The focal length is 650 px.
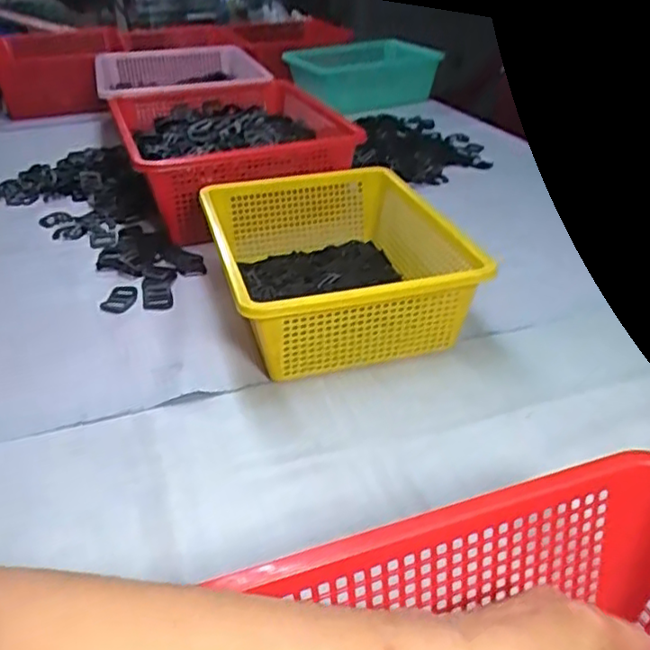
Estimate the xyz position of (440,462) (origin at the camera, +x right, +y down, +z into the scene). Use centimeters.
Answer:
(9.4, 11.2, 53.1)

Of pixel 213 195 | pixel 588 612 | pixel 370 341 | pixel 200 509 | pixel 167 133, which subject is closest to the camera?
pixel 588 612

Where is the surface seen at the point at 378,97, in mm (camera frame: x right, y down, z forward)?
(111, -472, 1358)

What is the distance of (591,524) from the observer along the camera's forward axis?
13.86 inches

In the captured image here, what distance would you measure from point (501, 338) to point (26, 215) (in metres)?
0.742

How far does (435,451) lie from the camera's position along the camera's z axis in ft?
1.769

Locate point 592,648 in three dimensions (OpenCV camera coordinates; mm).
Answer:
(114, 138, 278)

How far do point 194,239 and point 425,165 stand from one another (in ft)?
1.377

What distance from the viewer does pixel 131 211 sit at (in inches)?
38.84

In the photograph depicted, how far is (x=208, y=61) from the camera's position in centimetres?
137.7

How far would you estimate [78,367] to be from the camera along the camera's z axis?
2.138ft

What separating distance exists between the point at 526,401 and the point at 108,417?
1.230 feet

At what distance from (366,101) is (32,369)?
94.8 cm

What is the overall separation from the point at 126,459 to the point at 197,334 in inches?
7.28

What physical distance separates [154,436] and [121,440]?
27 mm

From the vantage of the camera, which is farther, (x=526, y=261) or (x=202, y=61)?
(x=202, y=61)

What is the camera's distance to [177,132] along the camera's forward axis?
97.4cm

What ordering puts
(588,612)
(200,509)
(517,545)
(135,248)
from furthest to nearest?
(135,248), (200,509), (517,545), (588,612)

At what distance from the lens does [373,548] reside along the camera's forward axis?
0.306 meters

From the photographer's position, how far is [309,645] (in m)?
0.229

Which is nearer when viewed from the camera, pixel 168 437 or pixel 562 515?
pixel 562 515

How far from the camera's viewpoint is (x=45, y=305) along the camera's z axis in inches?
30.06
